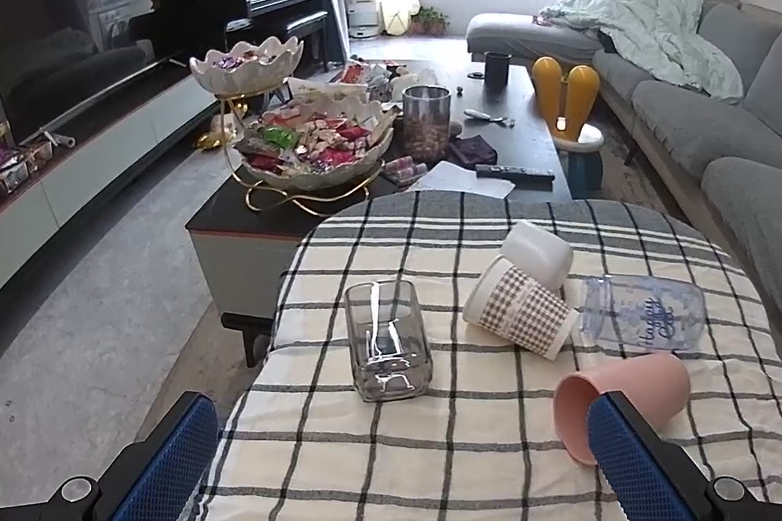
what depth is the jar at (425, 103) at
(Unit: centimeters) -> about 83.1 centimeters
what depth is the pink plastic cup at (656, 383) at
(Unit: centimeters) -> about 29.9 centimeters
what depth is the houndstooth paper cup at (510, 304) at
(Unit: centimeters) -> about 37.9 centimeters
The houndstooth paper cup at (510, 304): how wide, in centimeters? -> about 5.7 centimeters
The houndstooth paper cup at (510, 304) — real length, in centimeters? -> about 9.2 centimeters
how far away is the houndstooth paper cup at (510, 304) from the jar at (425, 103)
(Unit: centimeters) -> about 57.4 centimeters
